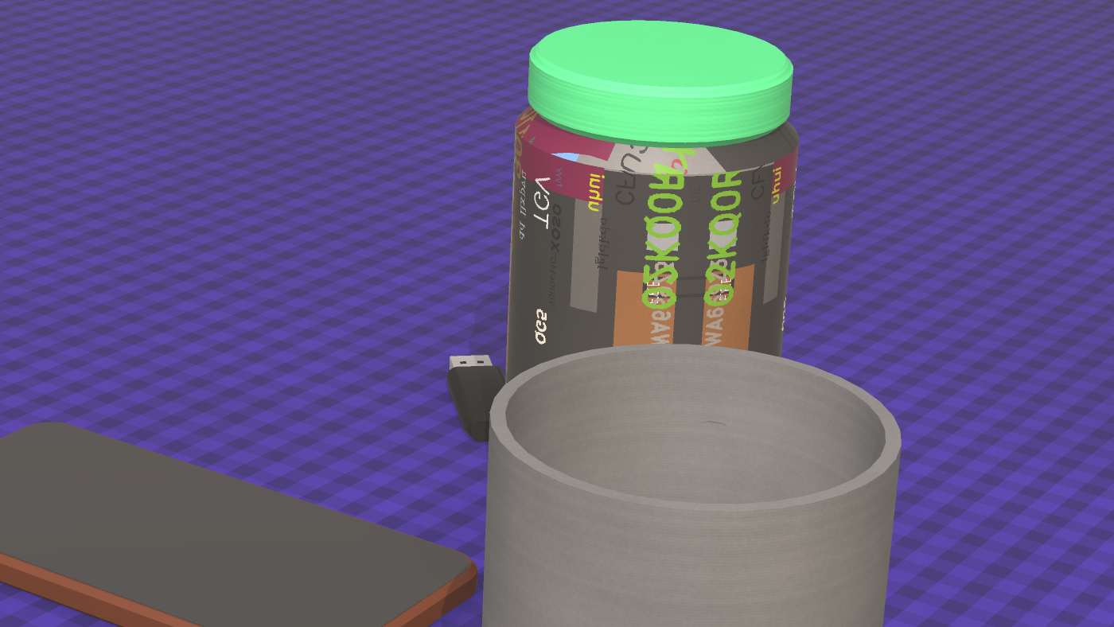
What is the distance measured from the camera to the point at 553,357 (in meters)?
0.618

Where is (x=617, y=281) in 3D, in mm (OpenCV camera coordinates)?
(15, -8, 603)

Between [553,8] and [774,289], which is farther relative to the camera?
[553,8]

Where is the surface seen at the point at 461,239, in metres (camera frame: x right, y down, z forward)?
(-0.034, -0.026, 0.875)

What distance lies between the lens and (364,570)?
0.621 m

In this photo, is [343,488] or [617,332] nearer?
[617,332]

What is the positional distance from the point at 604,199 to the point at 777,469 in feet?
0.330

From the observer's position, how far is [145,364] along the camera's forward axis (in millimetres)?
759

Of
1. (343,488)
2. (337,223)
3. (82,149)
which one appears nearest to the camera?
(343,488)

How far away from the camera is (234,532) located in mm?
638

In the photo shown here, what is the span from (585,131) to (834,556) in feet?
0.548

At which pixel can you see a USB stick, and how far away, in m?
[474,391], 0.730 m

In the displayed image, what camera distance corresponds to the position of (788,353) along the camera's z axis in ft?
2.590

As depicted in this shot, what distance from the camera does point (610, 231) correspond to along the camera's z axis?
1.964ft

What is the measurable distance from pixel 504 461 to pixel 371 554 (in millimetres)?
165

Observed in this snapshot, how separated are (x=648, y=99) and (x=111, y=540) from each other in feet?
0.581

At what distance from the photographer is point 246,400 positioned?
0.737 metres

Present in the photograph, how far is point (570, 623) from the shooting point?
0.466m
